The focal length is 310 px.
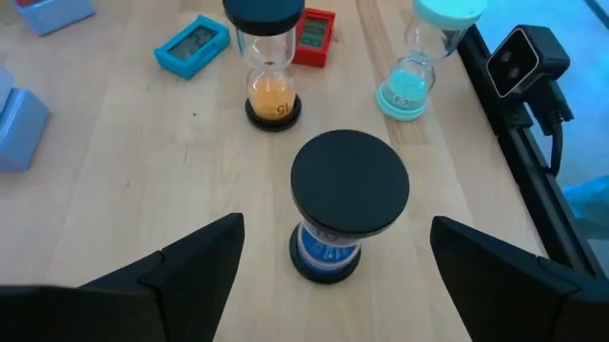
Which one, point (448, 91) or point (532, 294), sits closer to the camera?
point (532, 294)

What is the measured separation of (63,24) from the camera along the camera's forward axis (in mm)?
291

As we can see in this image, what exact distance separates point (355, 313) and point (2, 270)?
21.9 centimetres

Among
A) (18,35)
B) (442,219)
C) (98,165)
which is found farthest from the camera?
(18,35)

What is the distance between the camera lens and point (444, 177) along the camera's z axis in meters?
0.239

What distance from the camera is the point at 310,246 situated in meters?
0.164

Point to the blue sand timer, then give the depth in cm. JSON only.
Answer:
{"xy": [344, 205], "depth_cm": 11.2}

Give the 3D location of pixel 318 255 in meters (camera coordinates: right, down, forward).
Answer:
(0.006, 0.044, 0.167)

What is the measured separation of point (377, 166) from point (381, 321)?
116 millimetres

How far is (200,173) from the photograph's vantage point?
0.749 ft

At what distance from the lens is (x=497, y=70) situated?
264 mm

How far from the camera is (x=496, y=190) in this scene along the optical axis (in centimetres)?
23.6

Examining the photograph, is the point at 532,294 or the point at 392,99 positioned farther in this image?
the point at 392,99

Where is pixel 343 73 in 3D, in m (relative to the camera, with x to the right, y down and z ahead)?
(0.034, -0.094, 0.286)

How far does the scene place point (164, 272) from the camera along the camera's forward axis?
0.064 metres

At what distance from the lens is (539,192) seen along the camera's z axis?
0.232 m

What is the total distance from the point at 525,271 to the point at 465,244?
0.065ft

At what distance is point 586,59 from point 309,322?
2030 mm
